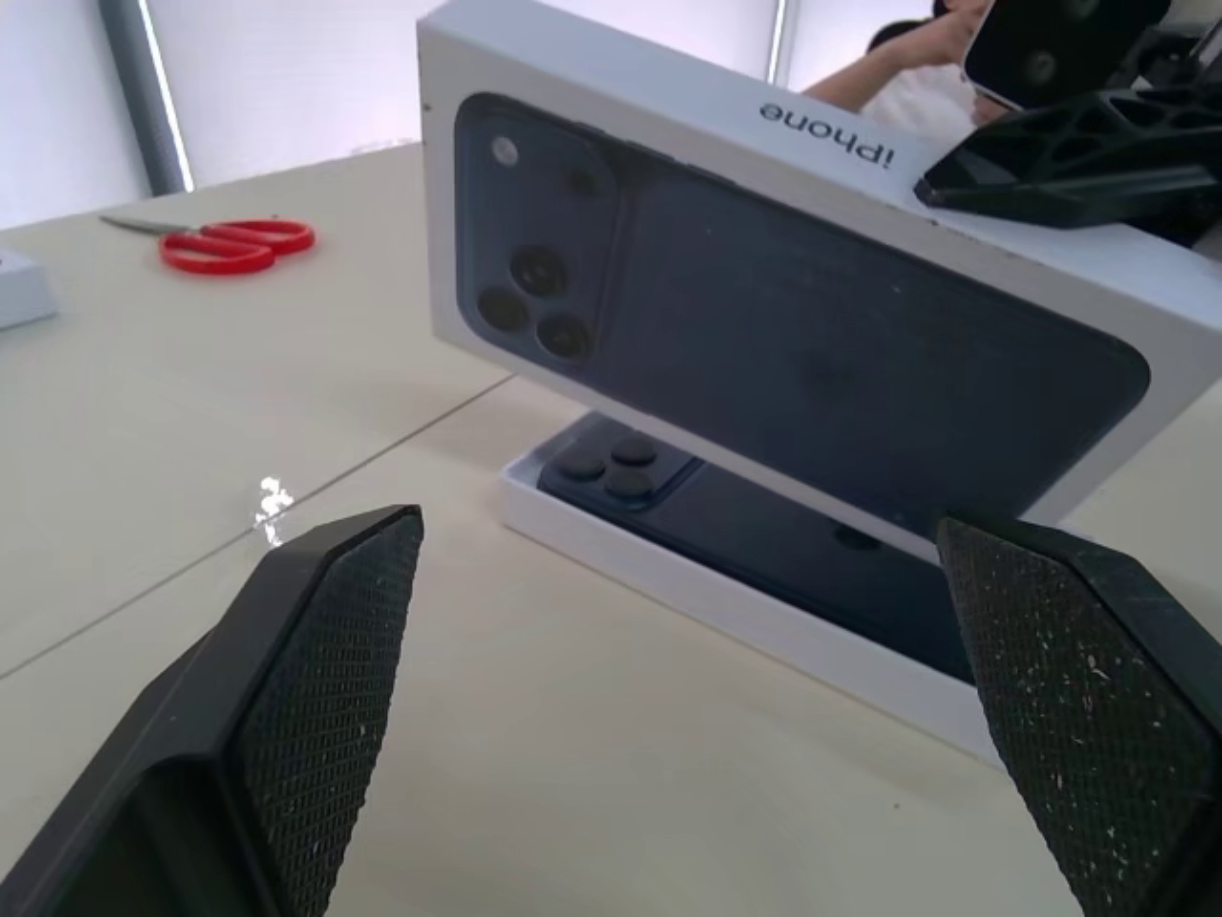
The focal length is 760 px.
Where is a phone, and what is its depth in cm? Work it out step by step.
Location: (871, 373)
Edges: (457, 207), (1076, 460)
Span in the image = sqrt((1076 - 457)^2 + (460 - 207)^2) = 669 px
Physical span: about 15.1 cm
Distance = focal length * physical span / span in the image = 760 * 15.1 / 669 = 17.2 cm
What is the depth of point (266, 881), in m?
0.061
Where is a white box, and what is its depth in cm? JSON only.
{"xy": [898, 686], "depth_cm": 19.7}
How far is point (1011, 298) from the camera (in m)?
0.138
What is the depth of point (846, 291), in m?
0.152
